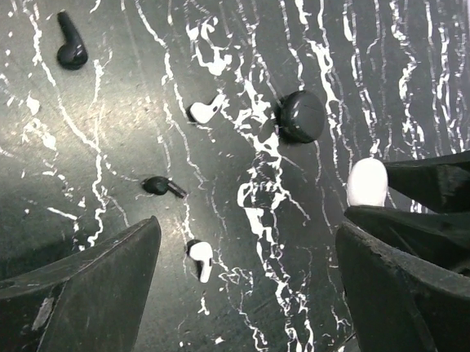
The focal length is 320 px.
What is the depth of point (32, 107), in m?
0.19
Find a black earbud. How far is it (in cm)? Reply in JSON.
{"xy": [73, 55], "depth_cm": 19.0}
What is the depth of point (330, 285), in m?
0.34
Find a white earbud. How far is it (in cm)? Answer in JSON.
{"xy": [200, 253], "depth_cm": 24.4}
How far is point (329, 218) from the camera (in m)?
0.34
